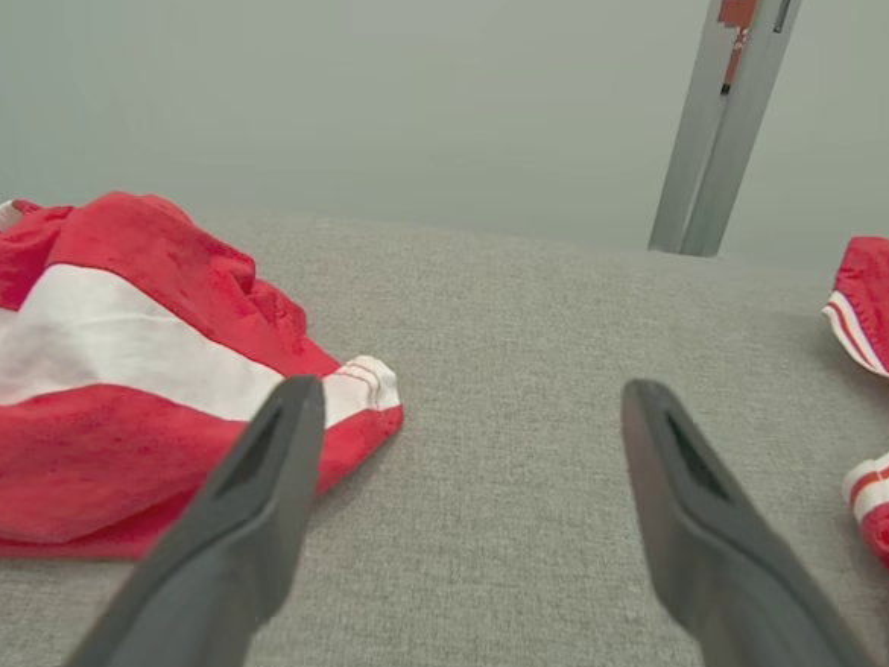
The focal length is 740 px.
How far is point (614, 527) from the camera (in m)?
0.256
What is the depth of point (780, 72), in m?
0.685
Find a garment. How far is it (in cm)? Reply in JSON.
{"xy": [81, 345], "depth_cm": 20.7}
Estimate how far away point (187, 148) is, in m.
0.745
